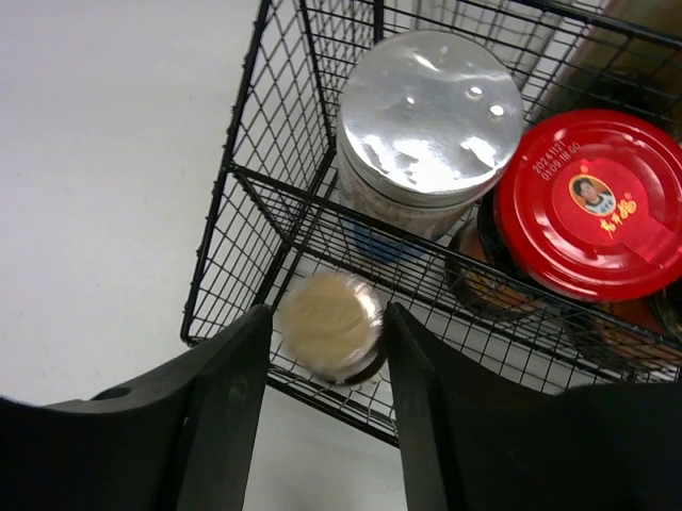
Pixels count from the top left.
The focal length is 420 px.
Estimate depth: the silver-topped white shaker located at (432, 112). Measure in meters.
roughly 0.130 m
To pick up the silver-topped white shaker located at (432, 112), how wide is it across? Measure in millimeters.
roughly 56 mm
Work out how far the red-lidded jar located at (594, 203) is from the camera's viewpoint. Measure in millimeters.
roughly 134 mm
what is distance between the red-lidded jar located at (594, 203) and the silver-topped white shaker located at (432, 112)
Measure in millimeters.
roughly 60 mm
